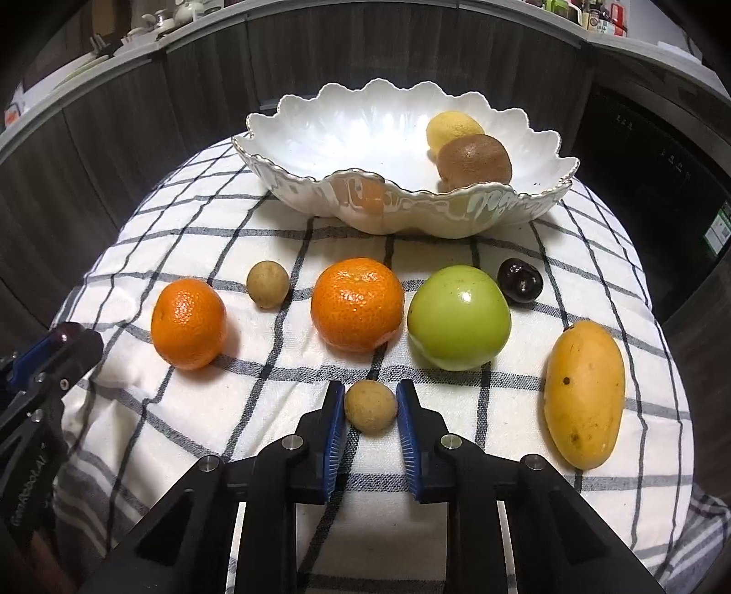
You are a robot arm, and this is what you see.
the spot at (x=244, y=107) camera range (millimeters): 677
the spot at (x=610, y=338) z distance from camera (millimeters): 108
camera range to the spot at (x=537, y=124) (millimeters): 582
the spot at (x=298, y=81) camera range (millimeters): 608
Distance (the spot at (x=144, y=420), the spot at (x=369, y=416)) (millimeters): 128
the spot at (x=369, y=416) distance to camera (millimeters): 110
